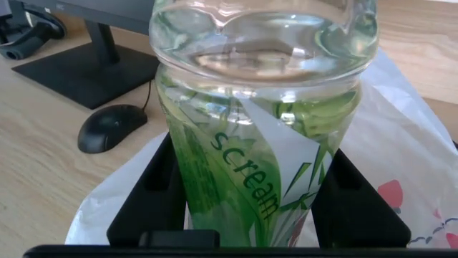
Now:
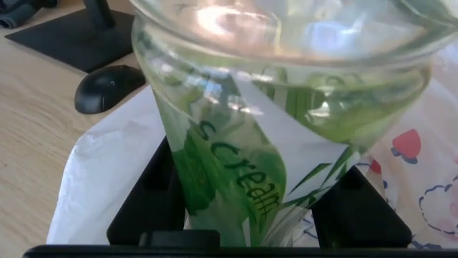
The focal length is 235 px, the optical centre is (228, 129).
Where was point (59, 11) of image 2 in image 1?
[66, 43]
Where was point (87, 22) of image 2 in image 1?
[92, 56]
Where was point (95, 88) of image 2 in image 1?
[99, 128]
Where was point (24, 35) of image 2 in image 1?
[30, 68]
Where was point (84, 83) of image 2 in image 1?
[89, 122]
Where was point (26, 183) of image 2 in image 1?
[24, 229]
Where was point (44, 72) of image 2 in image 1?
[48, 106]
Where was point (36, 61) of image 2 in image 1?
[40, 95]
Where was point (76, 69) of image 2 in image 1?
[80, 105]
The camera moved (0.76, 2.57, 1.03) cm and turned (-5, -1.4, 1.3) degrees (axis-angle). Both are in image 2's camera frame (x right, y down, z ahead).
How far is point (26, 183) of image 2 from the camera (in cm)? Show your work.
In image 1: (24, 229)
Lens distortion: small
Without the rotation = (24, 229) rotated by (5, 1.4, -1.3) degrees = (42, 208)
Shift in y = 208 − 183 = 25 px
Pixels from centre = 208 − 129 = 79 px
Depth = (focal length × move down − pixels from centre × move ahead) ÷ shift = (235 × 2.57 − 79 × 1.03) ÷ 25 = (603.95 − 81.37) ÷ 25 = 522.58 ÷ 25 = 20.9 cm
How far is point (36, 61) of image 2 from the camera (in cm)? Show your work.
In image 1: (40, 95)
Lens distortion: small
Without the rotation = (40, 95) rotated by (5, 1.4, -1.3) degrees = (45, 79)
Shift in y = 79 − 61 = 18 px
Pixels from centre = 79 − 129 = -50 px
Depth = (focal length × move down − pixels from centre × move ahead) ÷ shift = (235 × 2.57 − (-50) × 1.03) ÷ 18 = (603.95 − (-51.5)) ÷ 18 = 655.45 ÷ 18 = 36.4 cm
